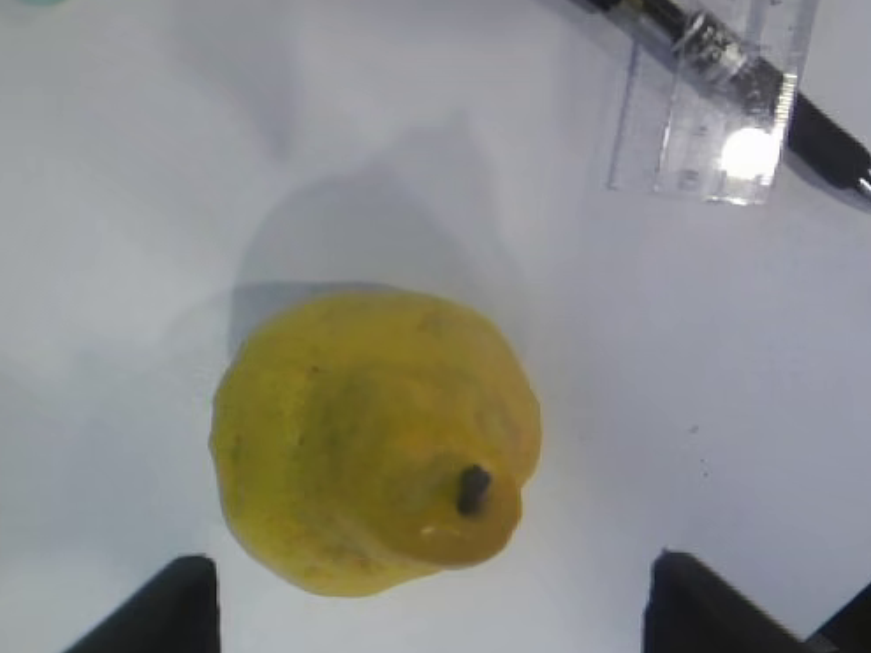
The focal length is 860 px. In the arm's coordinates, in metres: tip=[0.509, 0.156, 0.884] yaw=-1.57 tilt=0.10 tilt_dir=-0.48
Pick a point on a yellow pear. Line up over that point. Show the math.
Yellow pear: at (375, 442)
Going straight down, the gripper lands at: (425, 536)
Gap right in the picture ≈ -0.008 m
Gap up in the picture ≈ 0.013 m
Picture right, in the arm's axes = (cos(yaw), sin(yaw)) = (cos(-1.57), sin(-1.57)) = (0.001, -1.000)
Picture up, in the arm's axes = (-sin(yaw), cos(yaw)) = (1.000, 0.001)
Move = gap right × picture right + gap up × picture up = -0.008 × (0.001, -1.000) + 0.013 × (1.000, 0.001) = (0.013, 0.008) m
Target = tip + move = (0.509, 0.156) + (0.013, 0.008) = (0.522, 0.164) m
Length of the move = √(0.013² + 0.008²) = 0.015 m
Lined up before moving (within 0.02 m)? 0.015 < 0.02, so yes
